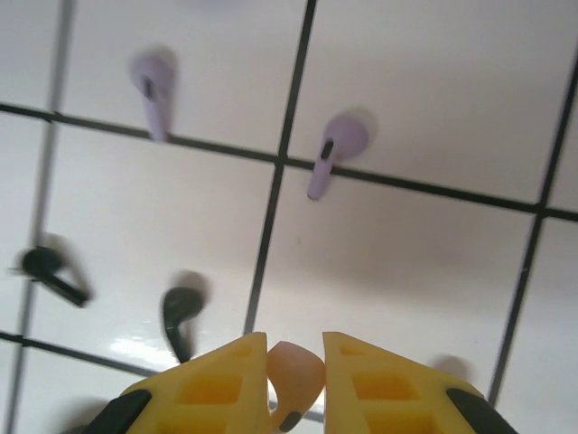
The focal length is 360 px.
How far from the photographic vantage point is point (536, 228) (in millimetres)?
132

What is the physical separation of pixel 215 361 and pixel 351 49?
0.119 metres

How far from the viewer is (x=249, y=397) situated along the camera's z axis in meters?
0.061

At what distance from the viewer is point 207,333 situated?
149 mm

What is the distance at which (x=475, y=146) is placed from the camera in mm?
133

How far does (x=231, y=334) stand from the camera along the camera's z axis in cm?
14.8

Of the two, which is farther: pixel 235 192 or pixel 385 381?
pixel 235 192

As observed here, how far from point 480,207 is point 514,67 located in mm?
52

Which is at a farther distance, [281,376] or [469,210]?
[469,210]

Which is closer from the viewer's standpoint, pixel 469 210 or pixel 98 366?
pixel 469 210

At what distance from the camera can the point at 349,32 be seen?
135 millimetres

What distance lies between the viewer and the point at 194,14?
141mm

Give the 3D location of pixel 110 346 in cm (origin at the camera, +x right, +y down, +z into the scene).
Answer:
(-7.7, 5.5, 15.4)

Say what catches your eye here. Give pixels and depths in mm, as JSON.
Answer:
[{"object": "pink earbud", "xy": [293, 375], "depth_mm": 92}, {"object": "black earbuds", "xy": [181, 312], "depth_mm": 140}]

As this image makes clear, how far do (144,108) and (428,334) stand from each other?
146 millimetres

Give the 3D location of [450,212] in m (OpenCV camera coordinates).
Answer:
(0.062, -0.003, 0.135)

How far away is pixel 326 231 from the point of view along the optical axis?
14.1 cm

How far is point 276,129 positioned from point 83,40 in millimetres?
89
